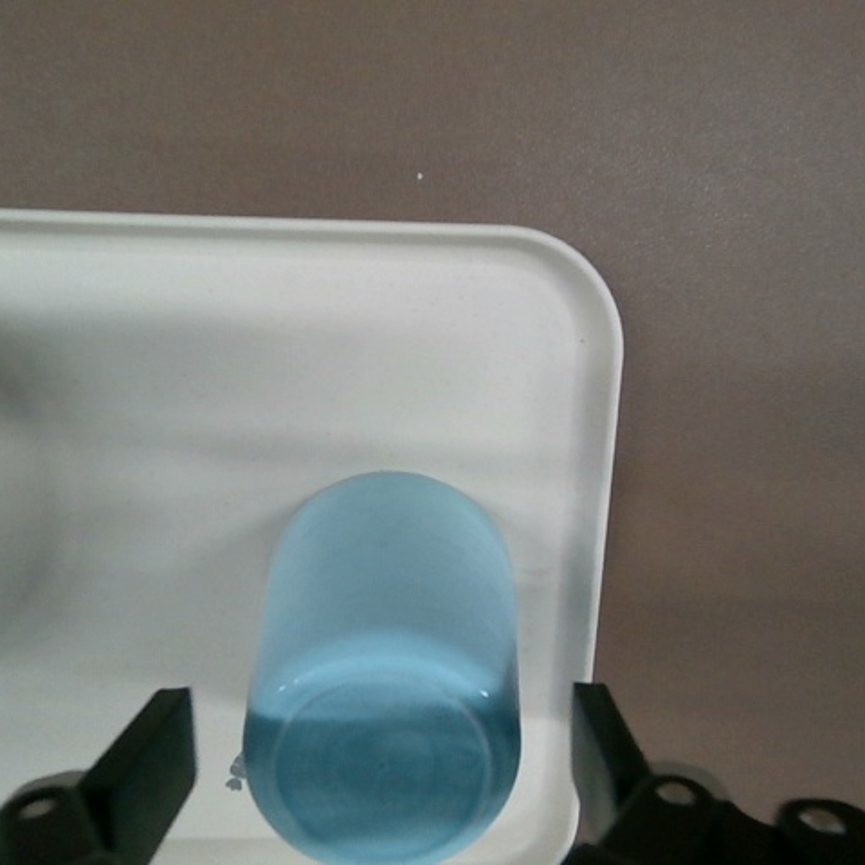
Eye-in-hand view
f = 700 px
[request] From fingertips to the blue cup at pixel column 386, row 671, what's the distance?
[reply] Around 4.1cm, I'd say.
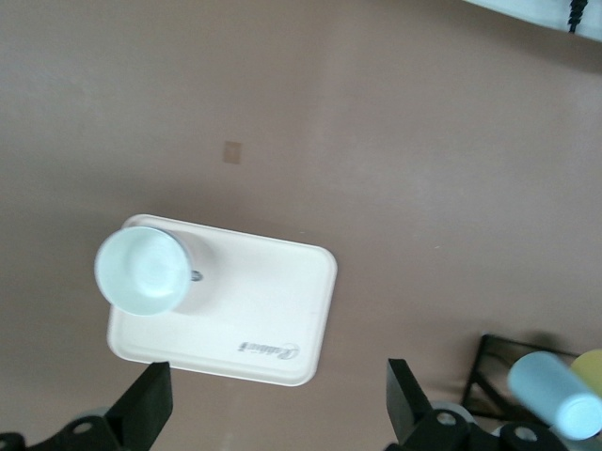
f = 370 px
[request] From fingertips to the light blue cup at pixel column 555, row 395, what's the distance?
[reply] Around 42.1cm, I'd say.
